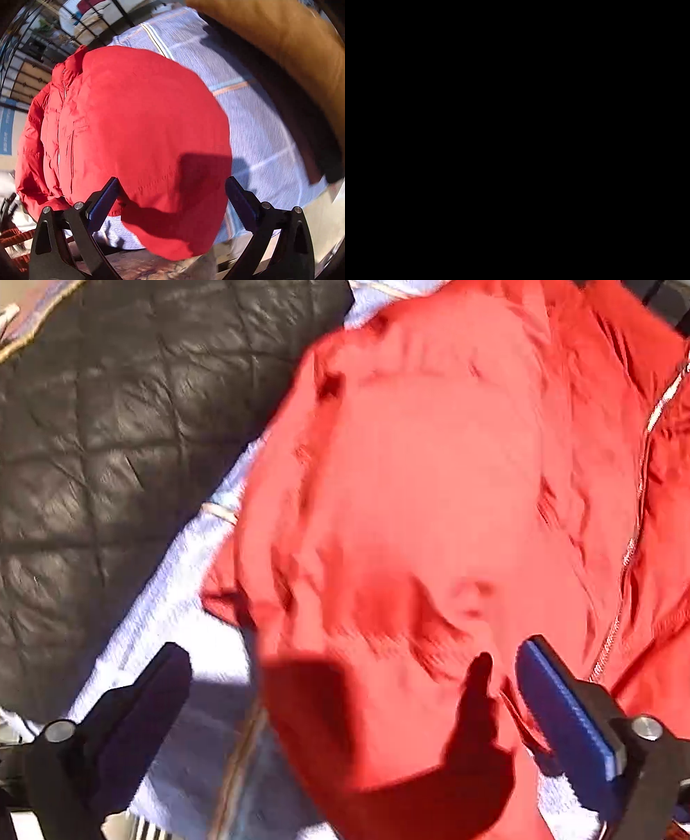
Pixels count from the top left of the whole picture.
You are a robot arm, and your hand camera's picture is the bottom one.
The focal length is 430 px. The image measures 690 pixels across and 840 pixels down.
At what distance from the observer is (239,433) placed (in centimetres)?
34.8

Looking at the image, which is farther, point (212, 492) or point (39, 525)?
point (212, 492)

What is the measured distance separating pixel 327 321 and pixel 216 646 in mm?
312

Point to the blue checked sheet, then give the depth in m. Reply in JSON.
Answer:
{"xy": [190, 609], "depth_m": 0.343}

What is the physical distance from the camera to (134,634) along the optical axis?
32.9 cm

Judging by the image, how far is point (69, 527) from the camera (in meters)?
0.276

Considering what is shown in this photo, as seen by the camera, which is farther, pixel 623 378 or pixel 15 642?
pixel 623 378

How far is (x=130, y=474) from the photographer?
0.297 metres

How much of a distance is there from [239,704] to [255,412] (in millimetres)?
245

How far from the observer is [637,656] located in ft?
0.953

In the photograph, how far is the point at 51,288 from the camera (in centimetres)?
42.8

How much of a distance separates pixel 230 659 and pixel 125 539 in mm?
127

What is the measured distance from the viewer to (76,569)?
10.91 inches

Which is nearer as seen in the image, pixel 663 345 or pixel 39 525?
pixel 39 525

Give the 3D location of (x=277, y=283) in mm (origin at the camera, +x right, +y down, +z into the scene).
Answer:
(-66, -264, 345)

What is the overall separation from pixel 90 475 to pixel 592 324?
1.763ft

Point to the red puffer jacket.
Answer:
[495,499]

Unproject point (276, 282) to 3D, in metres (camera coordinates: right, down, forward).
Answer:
(-0.068, -0.265, 0.345)

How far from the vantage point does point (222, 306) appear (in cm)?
33.3
